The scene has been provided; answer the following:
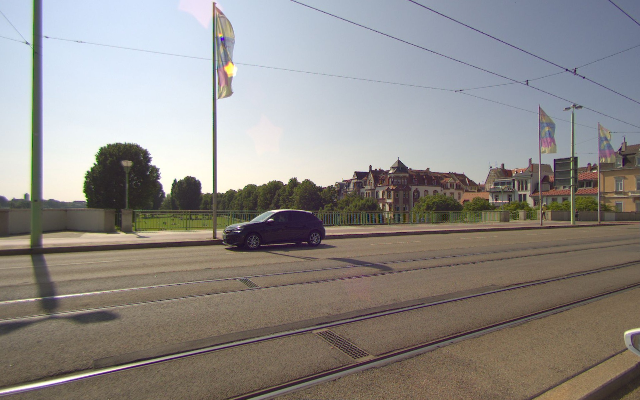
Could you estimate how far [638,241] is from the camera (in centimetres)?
1345

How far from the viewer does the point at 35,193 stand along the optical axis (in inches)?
444

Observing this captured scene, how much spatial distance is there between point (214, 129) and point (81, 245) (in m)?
6.51

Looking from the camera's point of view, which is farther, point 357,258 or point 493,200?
point 493,200

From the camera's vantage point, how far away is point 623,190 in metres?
55.5

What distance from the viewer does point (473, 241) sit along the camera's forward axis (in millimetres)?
13819

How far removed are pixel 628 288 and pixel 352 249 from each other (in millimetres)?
6797

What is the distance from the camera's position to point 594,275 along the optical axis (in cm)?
664

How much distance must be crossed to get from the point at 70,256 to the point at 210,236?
16.6 ft

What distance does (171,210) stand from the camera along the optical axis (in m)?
17.8

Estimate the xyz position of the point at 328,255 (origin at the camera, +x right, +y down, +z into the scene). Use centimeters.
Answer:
(16, 136, 878)

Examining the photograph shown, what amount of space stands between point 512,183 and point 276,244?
75.7m

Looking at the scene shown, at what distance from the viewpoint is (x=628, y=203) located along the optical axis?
180 ft

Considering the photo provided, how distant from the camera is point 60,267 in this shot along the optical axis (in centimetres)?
769

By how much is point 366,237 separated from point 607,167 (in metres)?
64.1

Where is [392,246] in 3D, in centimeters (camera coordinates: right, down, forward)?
(253, 153, 1191)

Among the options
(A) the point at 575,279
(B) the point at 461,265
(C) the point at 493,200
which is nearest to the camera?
(A) the point at 575,279

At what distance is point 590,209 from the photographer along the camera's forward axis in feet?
135

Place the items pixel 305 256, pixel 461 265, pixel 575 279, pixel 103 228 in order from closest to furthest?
1. pixel 575 279
2. pixel 461 265
3. pixel 305 256
4. pixel 103 228

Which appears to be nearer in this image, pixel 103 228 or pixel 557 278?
pixel 557 278

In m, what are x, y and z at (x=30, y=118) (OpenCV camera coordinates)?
(-10.00, -2.76, 11.23)

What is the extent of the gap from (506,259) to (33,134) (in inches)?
606

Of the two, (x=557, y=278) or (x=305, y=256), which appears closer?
(x=557, y=278)
